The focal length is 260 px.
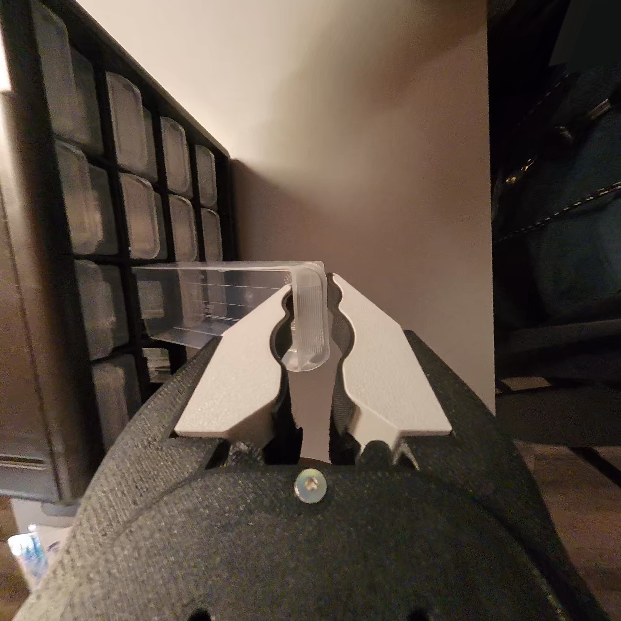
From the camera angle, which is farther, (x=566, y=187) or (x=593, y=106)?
(x=566, y=187)

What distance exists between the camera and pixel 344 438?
1.046 feet

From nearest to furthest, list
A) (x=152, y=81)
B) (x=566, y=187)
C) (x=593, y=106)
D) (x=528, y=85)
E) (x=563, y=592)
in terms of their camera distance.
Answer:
1. (x=563, y=592)
2. (x=152, y=81)
3. (x=593, y=106)
4. (x=566, y=187)
5. (x=528, y=85)

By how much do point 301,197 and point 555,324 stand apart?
13.77 inches

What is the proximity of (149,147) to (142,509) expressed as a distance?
241 millimetres

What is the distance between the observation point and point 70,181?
135 millimetres

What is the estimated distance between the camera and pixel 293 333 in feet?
0.433

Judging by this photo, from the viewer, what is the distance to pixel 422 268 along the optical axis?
29.2 centimetres

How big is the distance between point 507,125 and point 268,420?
1.409ft

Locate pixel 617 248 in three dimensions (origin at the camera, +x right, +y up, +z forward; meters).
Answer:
(0.272, 0.055, 0.231)

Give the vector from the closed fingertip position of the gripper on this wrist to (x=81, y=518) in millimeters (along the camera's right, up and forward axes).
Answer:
(-44, -56, -103)

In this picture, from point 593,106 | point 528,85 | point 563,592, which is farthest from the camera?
point 528,85

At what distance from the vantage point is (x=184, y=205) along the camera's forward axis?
0.759 feet

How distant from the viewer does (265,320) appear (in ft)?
0.332

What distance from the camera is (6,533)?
1764 millimetres

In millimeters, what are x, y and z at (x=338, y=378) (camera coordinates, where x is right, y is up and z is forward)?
(8, -20, 78)

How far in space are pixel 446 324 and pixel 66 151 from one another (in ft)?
1.106

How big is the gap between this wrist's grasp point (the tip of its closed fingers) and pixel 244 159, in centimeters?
23.8

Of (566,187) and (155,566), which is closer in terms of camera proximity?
(155,566)

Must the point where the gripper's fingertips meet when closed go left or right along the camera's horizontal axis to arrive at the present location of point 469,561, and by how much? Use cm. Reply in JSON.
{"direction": "right", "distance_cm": 2.5}

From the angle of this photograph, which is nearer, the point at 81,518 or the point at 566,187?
the point at 81,518

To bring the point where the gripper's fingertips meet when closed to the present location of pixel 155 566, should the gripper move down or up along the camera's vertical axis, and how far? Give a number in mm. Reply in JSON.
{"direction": "down", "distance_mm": 56}

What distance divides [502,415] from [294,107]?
49.7 centimetres

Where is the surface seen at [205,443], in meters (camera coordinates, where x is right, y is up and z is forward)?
(-0.025, -0.031, 0.062)

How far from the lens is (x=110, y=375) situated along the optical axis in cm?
15.5

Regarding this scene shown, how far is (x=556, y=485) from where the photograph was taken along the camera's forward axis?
115.3 centimetres
